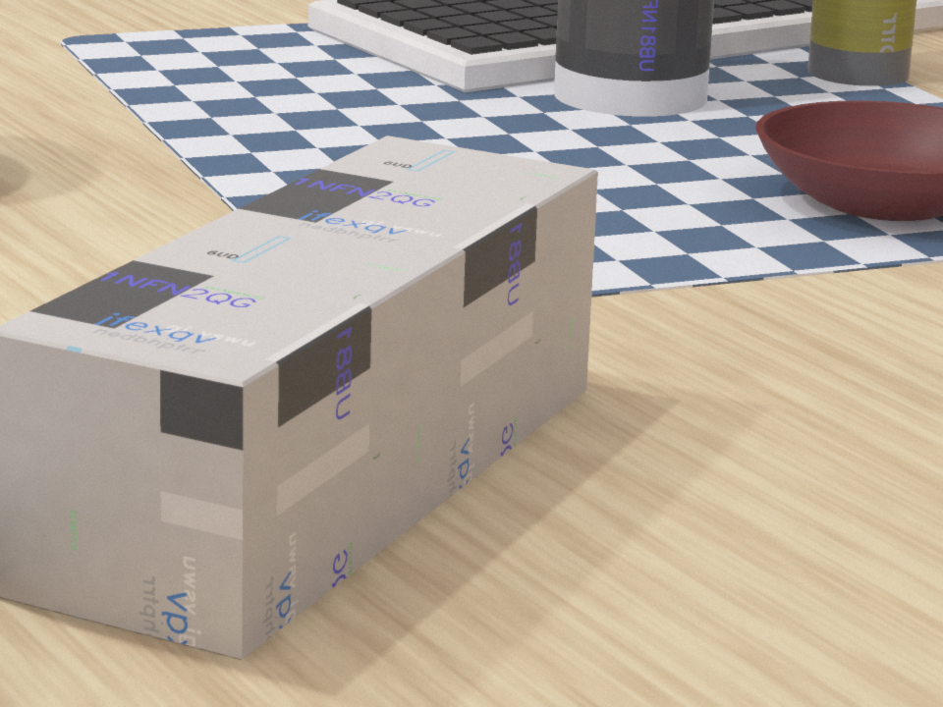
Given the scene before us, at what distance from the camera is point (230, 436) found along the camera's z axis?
594mm

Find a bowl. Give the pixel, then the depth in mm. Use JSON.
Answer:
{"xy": [861, 145], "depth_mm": 1013}

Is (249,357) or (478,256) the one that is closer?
(249,357)

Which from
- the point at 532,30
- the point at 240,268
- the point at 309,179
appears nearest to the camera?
the point at 240,268

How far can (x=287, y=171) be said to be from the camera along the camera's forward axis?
0.994 m

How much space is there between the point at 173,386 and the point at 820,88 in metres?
0.601

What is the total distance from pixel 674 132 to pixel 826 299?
20.7 cm

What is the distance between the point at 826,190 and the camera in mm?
947

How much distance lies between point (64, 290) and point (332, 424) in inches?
9.81

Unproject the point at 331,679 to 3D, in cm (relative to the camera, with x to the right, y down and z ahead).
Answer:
(-3.2, 7.5, 60.5)

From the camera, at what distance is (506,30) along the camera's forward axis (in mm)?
1152

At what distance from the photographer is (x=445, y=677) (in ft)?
1.997

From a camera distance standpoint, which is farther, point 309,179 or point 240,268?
point 309,179

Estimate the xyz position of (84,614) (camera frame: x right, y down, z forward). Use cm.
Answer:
(-9.3, 6.3, 62.9)

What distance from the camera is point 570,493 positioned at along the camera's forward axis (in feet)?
2.341

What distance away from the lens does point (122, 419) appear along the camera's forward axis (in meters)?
0.606

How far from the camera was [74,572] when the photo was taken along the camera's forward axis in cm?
62.6

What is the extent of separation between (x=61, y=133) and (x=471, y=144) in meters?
0.162
